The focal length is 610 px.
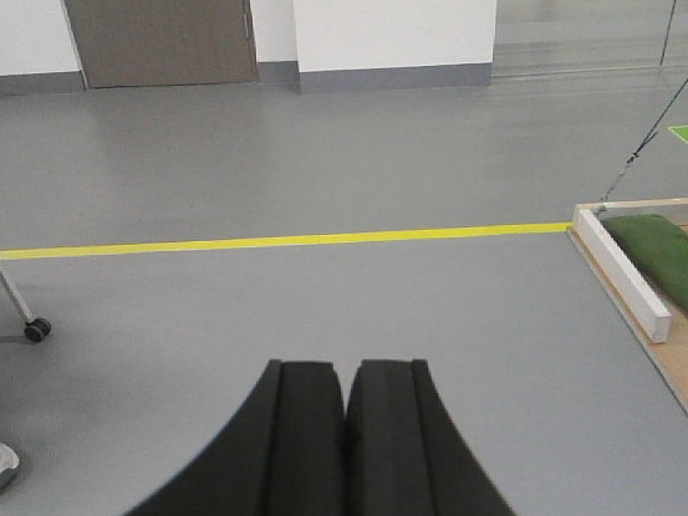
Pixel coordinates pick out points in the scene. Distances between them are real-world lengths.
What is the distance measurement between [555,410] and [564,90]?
6.869ft

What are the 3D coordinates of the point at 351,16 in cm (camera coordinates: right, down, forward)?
(3.6, -115.8, 293.9)

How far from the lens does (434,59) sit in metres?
3.041

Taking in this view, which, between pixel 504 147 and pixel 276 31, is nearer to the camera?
pixel 504 147

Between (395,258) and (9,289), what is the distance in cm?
99.7

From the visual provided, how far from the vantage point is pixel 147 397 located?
138.0 cm

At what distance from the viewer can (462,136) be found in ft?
8.317

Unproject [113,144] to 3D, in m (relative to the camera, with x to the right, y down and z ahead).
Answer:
(-0.998, -0.492, 2.685)

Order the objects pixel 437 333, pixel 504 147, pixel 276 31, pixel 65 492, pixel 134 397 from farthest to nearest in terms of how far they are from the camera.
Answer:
pixel 276 31
pixel 504 147
pixel 437 333
pixel 134 397
pixel 65 492

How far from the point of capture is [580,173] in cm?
219.1

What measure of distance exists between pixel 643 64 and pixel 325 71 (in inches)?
64.42

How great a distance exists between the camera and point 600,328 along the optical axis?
4.815 feet

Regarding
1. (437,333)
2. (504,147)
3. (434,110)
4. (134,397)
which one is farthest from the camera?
(434,110)

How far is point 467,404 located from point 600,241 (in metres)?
0.650

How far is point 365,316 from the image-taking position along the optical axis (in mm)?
1565

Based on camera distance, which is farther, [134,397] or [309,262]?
[309,262]

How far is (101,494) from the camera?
46.29 inches

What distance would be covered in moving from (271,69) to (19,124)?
4.153ft

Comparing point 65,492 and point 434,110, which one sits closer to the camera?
point 65,492

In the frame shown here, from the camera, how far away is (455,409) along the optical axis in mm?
1283

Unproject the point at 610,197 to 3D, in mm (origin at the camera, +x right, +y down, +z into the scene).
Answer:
(885, -203, 2048)

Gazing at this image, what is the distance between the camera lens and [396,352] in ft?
4.702

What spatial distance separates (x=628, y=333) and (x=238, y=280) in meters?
1.015
